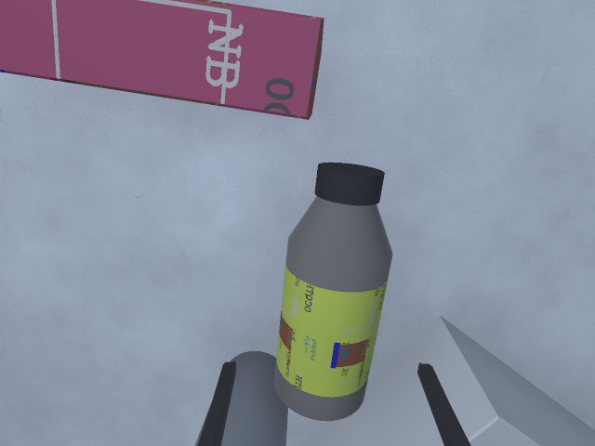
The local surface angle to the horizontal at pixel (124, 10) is 0°.
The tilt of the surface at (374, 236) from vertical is 42°.
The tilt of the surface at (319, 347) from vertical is 78°.
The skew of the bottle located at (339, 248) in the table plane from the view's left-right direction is 84°.
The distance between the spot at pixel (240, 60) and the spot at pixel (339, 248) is 3 inches.
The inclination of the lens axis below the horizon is 72°.
